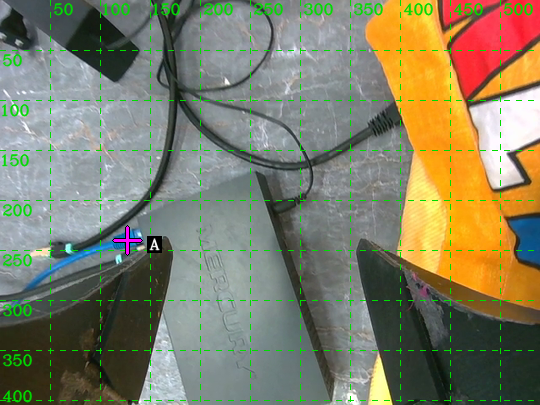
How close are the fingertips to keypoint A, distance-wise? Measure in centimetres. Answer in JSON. {"value_cm": 15.6}
